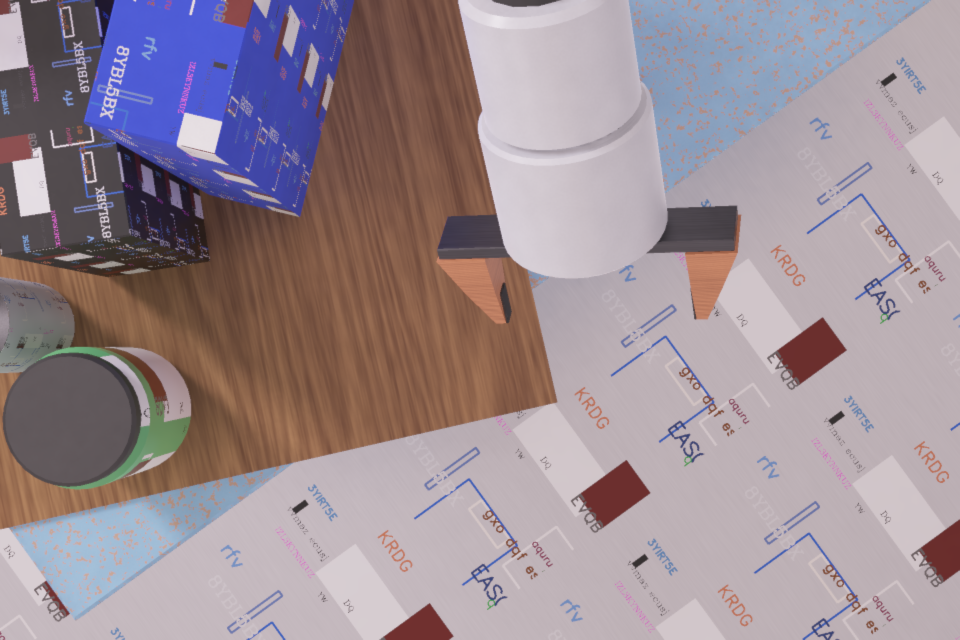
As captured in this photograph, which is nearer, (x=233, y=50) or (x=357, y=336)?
(x=233, y=50)

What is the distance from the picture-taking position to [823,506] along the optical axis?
1795mm

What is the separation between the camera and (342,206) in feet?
2.997

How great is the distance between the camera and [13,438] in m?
0.773

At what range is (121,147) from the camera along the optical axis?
71.6 centimetres

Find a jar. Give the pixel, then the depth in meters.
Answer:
(95, 415), 0.774 meters

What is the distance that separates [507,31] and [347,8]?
0.364 meters

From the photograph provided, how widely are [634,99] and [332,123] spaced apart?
1.179 ft

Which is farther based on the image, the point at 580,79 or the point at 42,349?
the point at 42,349

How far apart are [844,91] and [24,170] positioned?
4.217 feet

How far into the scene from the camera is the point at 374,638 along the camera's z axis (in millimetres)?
1793

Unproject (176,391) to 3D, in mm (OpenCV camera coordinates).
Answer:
(-173, 41, 871)

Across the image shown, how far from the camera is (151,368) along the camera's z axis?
843mm

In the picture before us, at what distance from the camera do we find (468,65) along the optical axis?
36.02 inches

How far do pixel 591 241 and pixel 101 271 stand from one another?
0.367m

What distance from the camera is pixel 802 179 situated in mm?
1803

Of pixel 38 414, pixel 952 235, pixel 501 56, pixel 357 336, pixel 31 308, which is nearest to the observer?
pixel 501 56

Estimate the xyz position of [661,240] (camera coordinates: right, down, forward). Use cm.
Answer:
(7.5, -3.3, 63.0)
